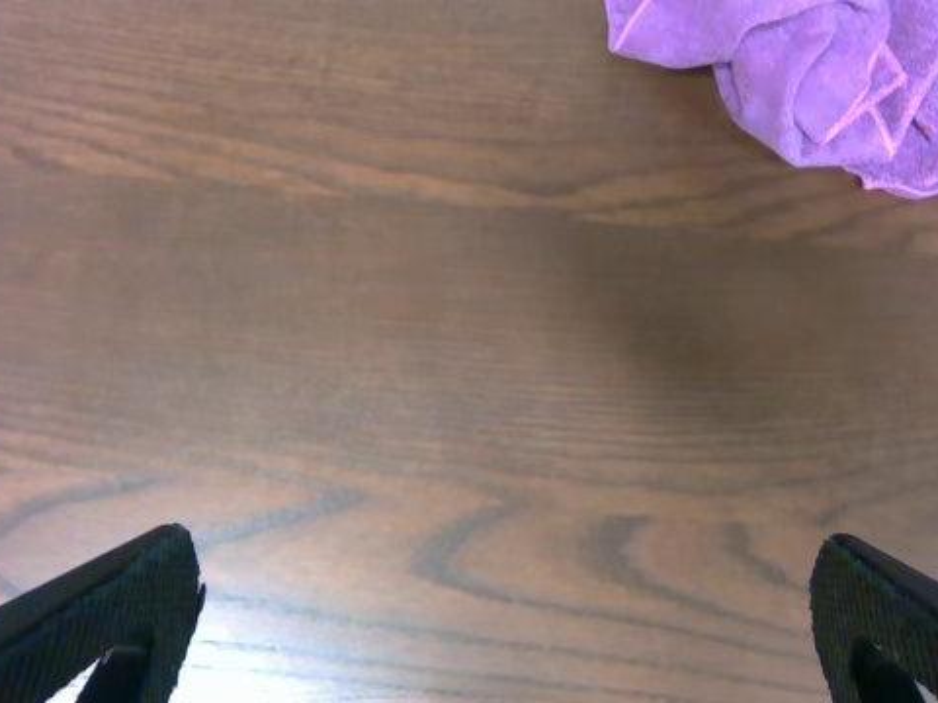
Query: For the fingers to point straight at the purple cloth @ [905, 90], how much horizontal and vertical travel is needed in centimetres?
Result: Right by 25.7 cm, up by 5.5 cm
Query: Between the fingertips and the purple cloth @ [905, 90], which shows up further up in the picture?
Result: The purple cloth @ [905, 90]
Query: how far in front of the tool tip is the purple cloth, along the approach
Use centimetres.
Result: Approx. 36.2 cm
